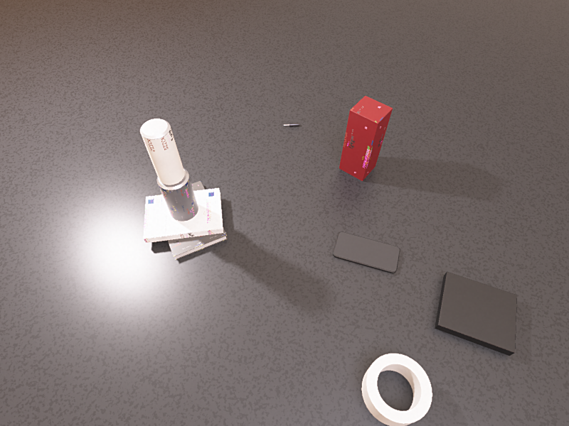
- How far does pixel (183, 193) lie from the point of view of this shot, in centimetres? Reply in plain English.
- It's about 78.6 centimetres away.
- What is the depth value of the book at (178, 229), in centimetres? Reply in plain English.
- 84.8 centimetres, roughly.
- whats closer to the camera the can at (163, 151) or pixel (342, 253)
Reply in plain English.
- Closer: the can at (163, 151)
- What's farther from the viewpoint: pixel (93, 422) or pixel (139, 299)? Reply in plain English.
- It's pixel (139, 299).
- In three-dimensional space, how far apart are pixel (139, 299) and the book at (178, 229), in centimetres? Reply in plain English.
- Around 16.9 centimetres.
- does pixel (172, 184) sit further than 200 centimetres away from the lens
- No
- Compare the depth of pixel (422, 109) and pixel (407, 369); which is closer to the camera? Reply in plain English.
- That would be pixel (407, 369).
